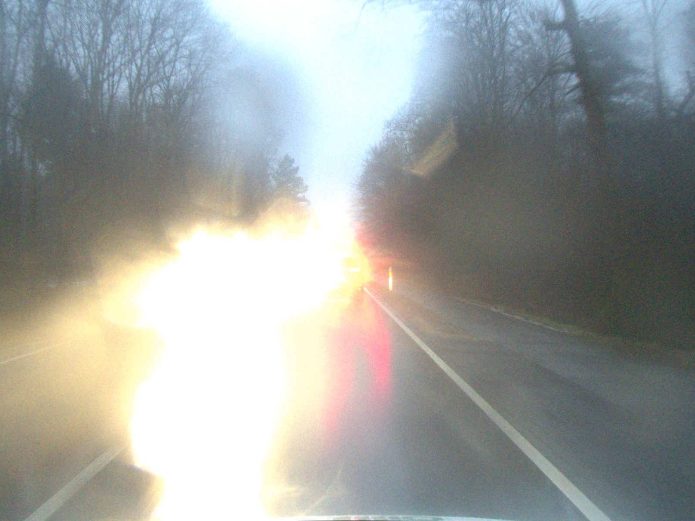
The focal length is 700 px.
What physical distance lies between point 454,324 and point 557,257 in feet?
46.2

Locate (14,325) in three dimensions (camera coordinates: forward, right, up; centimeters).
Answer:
(2143, -1014, -189)

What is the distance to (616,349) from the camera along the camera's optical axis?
517 inches

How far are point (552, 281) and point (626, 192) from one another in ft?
25.5

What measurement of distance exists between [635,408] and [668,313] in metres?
16.3

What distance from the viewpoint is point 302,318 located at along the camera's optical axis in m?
21.4

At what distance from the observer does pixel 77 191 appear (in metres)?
38.3

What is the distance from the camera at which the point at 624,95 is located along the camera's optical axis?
76.3ft

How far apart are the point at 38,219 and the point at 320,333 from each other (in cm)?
1675

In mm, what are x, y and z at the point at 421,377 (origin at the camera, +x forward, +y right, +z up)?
(8850, 940, -1403)

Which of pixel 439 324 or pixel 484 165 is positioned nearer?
pixel 439 324

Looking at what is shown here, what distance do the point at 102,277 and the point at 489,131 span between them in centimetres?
2519

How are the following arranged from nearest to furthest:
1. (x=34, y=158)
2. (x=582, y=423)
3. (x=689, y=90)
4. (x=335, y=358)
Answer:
1. (x=582, y=423)
2. (x=689, y=90)
3. (x=335, y=358)
4. (x=34, y=158)

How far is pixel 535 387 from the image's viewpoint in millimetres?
8484

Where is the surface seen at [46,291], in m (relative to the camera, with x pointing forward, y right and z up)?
(23.89, -10.22, -1.00)

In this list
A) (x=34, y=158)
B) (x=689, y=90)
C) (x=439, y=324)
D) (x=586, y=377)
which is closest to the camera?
(x=586, y=377)

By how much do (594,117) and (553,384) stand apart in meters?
16.5

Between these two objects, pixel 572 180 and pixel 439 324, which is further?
pixel 572 180

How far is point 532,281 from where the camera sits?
29687 millimetres

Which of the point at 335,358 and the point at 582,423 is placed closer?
the point at 582,423

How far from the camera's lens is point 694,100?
60.0 feet

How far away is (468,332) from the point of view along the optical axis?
48.3 feet

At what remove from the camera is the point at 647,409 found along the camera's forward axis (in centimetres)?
743
